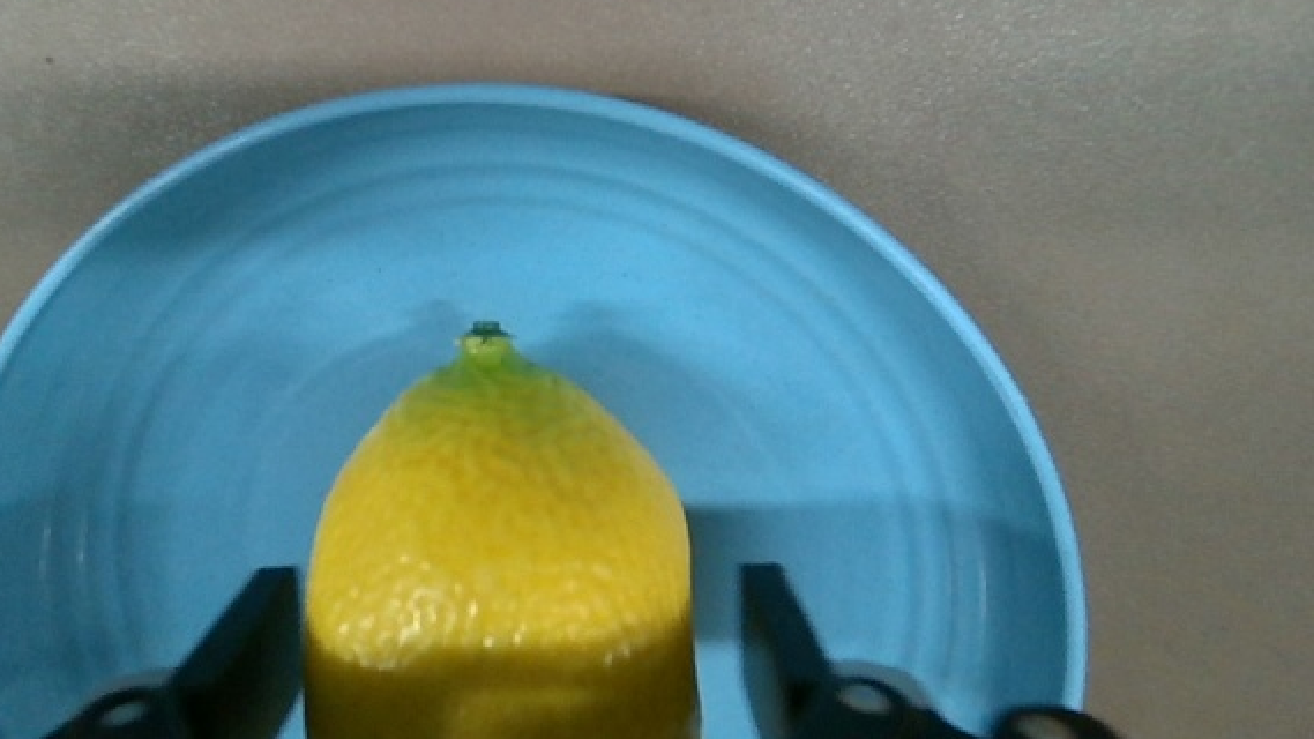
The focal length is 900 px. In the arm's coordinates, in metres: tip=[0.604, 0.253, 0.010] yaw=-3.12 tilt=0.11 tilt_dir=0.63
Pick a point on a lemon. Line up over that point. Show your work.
Lemon: pixel (502, 576)
Going straight down, the gripper lands at: (532, 550)
Error right in the picture ≈ 0.006 m, ignoring height (the point only appears left of the landing spot because of the viewpoint)
Error up in the picture ≈ 0.029 m, ignoring height (the point only appears below the landing spot because of the viewpoint)
Picture right, in the arm's axes = (cos(yaw), sin(yaw)) = (cos(-3.12), sin(-3.12)) = (-1.000, -0.022)
Picture up, in the arm's axes = (-sin(yaw), cos(yaw)) = (0.022, -1.000)
Move = error right × picture right + error up × picture up = 0.006 × (-1.000, -0.022) + 0.029 × (0.022, -1.000) = (-0.005, -0.029) m
Goal = tip + move = (0.604, 0.253) + (-0.005, -0.029) = (0.599, 0.224) m
Distance to move = √((-0.005)² + (-0.029)²) = 0.029 m
Already lined up (within 0.02 m)? 0.029 ≥ 0.02, so no
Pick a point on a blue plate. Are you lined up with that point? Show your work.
Blue plate: pixel (139, 333)
Going straight down, the gripper lands at: (532, 550)
Error right in the picture ≈ -0.068 m
Error up in the picture ≈ 0.047 m
Picture right, in the arm's axes = (cos(yaw), sin(yaw)) = (cos(-3.12), sin(-3.12)) = (-1.000, -0.022)
Picture up, in the arm's axes = (-sin(yaw), cos(yaw)) = (0.022, -1.000)
Move = error right × picture right + error up × picture up = -0.068 × (-1.000, -0.022) + 0.047 × (0.022, -1.000) = (0.069, -0.046) m
Goal = tip + move = (0.604, 0.253) + (0.069, -0.046) = (0.673, 0.207) m
Distance to move = √(0.069² + (-0.046)²) = 0.083 m
Lined up (within 0.02 m)? 0.083 ≥ 0.02, so no
